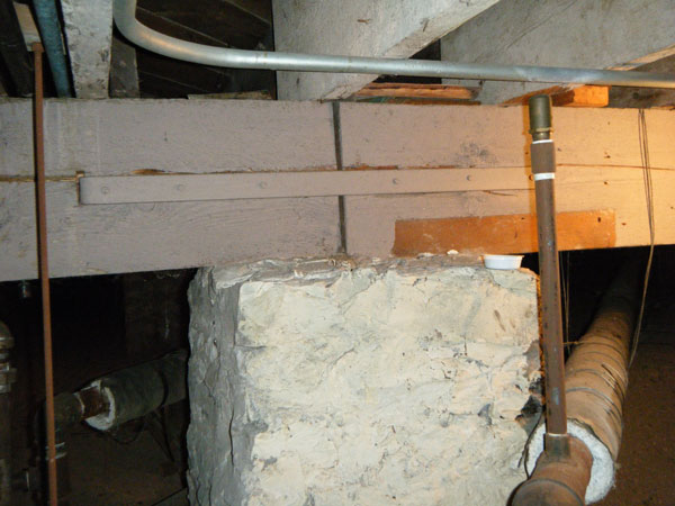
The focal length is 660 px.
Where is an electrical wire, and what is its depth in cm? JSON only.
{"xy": [650, 217], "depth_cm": 118.4}
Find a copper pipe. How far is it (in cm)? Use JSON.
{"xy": [550, 273], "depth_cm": 88.4}
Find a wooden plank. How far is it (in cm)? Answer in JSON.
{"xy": [295, 186], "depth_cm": 99.2}
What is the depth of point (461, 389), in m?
0.958
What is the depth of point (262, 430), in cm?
89.3
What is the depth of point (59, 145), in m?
0.918
